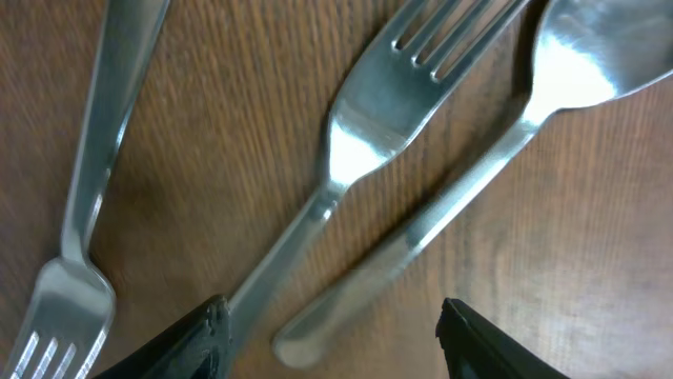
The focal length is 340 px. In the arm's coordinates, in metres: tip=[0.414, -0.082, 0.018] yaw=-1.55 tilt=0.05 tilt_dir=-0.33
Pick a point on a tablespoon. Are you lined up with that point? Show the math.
Tablespoon: at (589, 53)
Spot straight below the gripper: (332, 260)
Offset right in the image: about 0.069 m
Offset up in the image: about 0.068 m
Image right, in the arm's axes = (cos(yaw), sin(yaw)) = (cos(-1.55), sin(-1.55)) = (0.021, -1.000)
Image up, in the arm's axes = (-sin(yaw), cos(yaw)) = (1.000, 0.021)
Move = offset right * image right + offset up * image up = 0.069 * (0.021, -1.000) + 0.068 * (1.000, 0.021) = (0.069, -0.068) m
New position = tip + move = (0.414, -0.082) + (0.069, -0.068) = (0.483, -0.150) m
Length of the move = sqrt(0.069^2 + (-0.068)^2) = 0.097 m
Lined up (within 0.02 m)? 0.097 >= 0.02, so no
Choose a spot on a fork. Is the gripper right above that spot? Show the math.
Fork: at (367, 116)
Spot straight below the gripper: (332, 260)
Offset right in the image: about 0.009 m
Offset up in the image: about 0.050 m
Image right, in the arm's axes = (cos(yaw), sin(yaw)) = (cos(-1.55), sin(-1.55)) = (0.021, -1.000)
Image up, in the arm's axes = (-sin(yaw), cos(yaw)) = (1.000, 0.021)
Move = offset right * image right + offset up * image up = 0.009 * (0.021, -1.000) + 0.050 * (1.000, 0.021) = (0.050, -0.008) m
New position = tip + move = (0.414, -0.082) + (0.050, -0.008) = (0.464, -0.090) m
Length of the move = sqrt(0.050^2 + (-0.008)^2) = 0.051 m
Lined up (within 0.02 m)? 0.051 >= 0.02, so no
